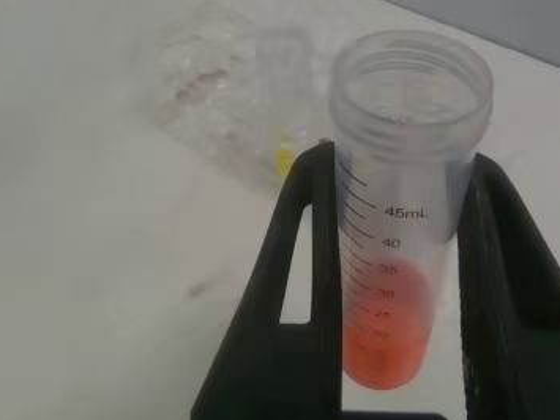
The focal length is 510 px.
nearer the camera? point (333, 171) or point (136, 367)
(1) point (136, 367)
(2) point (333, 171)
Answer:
2
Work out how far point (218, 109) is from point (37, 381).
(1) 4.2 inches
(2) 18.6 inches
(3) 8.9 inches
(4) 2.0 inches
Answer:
3
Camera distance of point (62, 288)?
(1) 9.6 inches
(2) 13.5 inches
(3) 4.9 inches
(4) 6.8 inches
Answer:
2
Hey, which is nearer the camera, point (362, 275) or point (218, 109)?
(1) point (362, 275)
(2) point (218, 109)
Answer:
1
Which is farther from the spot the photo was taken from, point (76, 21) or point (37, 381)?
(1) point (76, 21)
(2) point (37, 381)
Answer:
1
